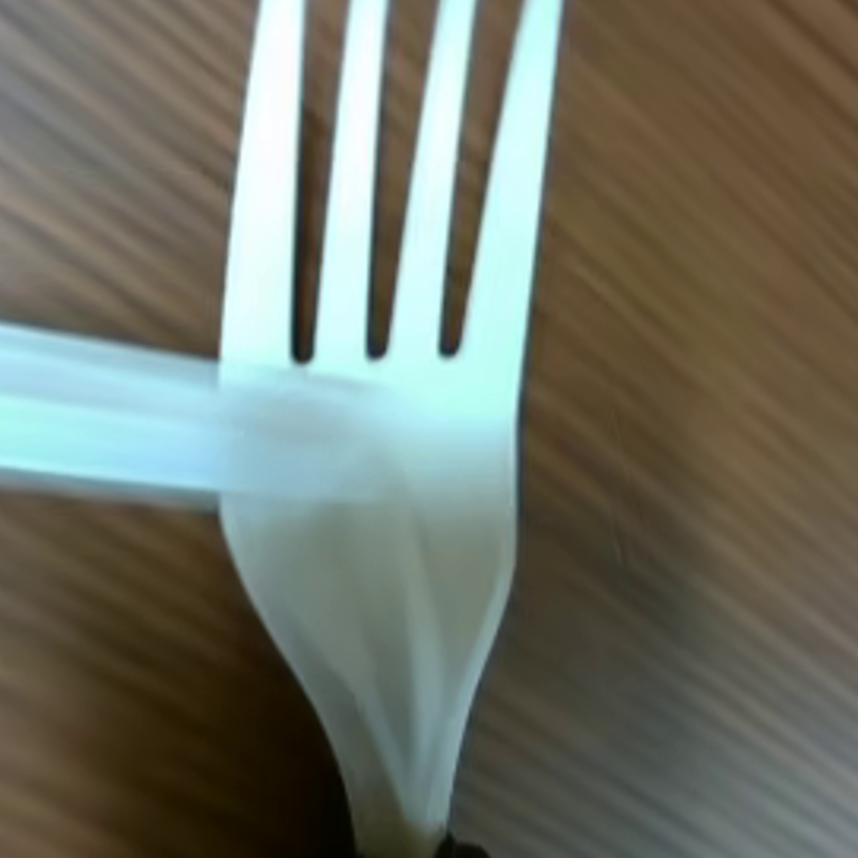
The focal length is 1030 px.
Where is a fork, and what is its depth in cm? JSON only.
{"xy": [375, 574], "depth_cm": 9.2}
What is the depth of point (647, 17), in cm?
9.2
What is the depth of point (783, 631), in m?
0.107
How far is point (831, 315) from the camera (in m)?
0.102
